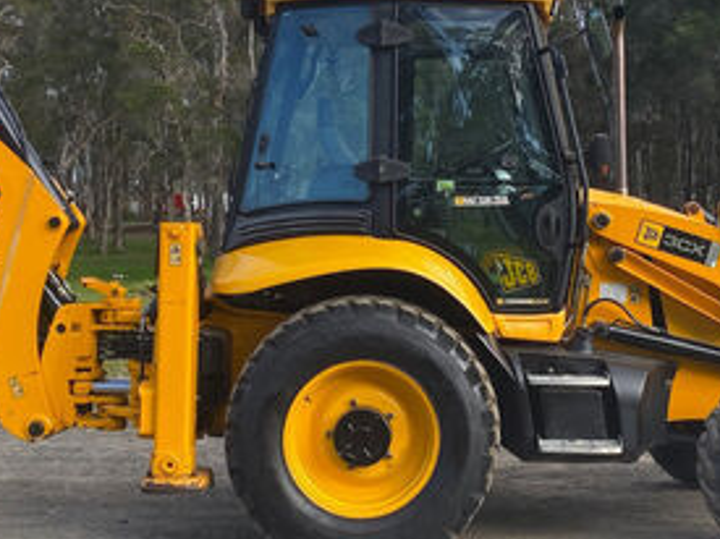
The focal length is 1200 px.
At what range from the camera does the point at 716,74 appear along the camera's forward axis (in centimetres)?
3489

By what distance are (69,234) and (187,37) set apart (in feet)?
78.1

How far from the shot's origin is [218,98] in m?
27.2

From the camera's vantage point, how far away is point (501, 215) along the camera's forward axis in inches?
226

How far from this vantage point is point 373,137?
18.8 ft

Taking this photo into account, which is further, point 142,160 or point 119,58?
point 142,160

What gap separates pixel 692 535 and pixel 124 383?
297 cm

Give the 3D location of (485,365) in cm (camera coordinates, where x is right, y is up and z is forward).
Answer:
(61, -46, 581)

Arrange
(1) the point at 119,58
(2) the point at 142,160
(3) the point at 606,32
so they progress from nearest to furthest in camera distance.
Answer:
(3) the point at 606,32, (1) the point at 119,58, (2) the point at 142,160

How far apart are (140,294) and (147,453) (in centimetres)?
213

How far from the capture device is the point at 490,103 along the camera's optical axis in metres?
5.72

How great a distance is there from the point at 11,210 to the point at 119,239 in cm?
3928

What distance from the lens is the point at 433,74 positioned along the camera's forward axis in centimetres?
572

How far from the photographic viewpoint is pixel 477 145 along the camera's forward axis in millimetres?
5726

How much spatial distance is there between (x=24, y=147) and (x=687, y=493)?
4.20m

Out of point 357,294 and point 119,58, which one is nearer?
point 357,294

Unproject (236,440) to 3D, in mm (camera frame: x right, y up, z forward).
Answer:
(-544, -764, 5512)

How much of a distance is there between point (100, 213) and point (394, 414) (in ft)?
144

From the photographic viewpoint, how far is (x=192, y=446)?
5751 millimetres

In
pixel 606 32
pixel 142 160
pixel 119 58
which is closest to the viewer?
pixel 606 32

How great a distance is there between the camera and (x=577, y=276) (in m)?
5.88

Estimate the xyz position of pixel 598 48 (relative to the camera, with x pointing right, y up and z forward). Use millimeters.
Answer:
(1054, 980, 5215)
